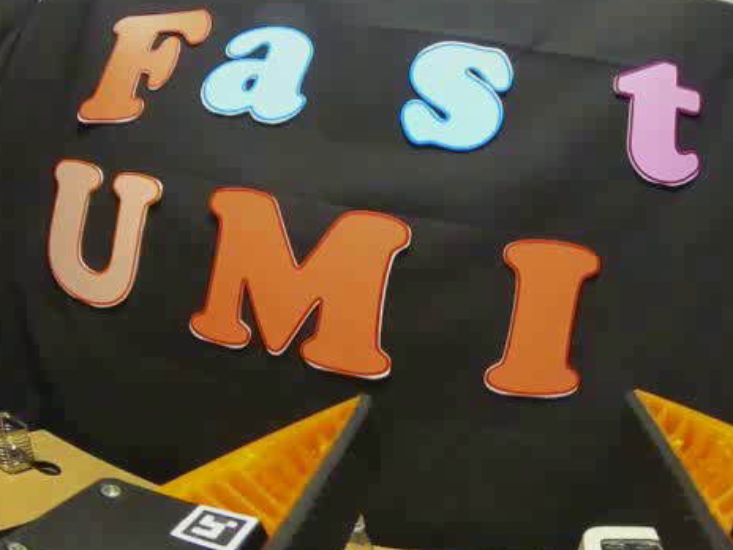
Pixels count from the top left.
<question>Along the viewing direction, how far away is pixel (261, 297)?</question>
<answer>As far as I can tell, pixel (261, 297) is 0.848m from the camera.</answer>
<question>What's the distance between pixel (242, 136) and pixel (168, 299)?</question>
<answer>The actual distance between pixel (242, 136) and pixel (168, 299) is close to 0.357m.</answer>
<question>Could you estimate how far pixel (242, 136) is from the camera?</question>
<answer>The camera sees pixel (242, 136) at a depth of 0.872m.</answer>
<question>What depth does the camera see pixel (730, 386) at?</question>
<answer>The range from the camera to pixel (730, 386) is 0.721m.</answer>
